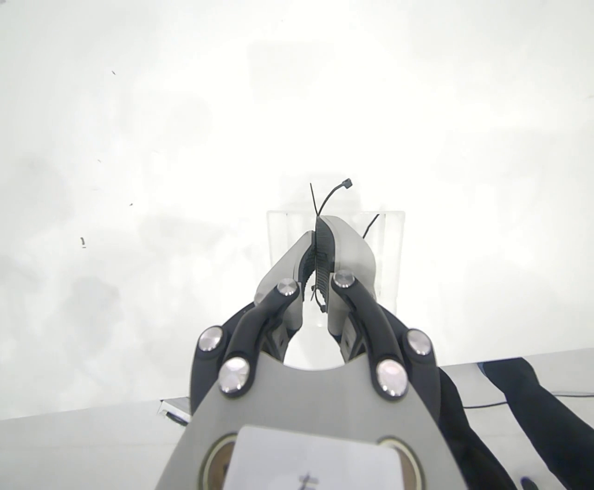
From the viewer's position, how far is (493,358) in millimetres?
190

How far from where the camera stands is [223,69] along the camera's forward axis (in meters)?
0.162

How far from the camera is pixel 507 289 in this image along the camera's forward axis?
175 mm

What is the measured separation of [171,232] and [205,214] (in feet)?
0.140

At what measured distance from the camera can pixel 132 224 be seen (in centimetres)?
20.5

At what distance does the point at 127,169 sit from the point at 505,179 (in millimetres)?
320

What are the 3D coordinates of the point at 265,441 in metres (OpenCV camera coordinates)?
(-0.011, 0.047, 0.046)

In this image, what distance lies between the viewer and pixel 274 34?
152mm

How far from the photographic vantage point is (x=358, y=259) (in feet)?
0.340

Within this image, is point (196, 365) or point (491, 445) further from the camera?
point (491, 445)

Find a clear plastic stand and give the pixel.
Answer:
(393, 261)

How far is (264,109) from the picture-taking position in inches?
6.51

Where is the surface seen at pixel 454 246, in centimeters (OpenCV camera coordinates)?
(11.6, 1.4, 17.2)

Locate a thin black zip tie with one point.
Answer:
[348, 183]

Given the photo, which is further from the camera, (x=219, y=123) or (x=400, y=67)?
(x=219, y=123)

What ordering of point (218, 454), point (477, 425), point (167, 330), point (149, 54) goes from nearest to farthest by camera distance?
point (218, 454), point (149, 54), point (167, 330), point (477, 425)

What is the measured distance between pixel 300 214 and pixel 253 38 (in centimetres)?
13.7

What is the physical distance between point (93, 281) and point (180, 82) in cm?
23.0

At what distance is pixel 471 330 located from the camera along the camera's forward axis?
187mm
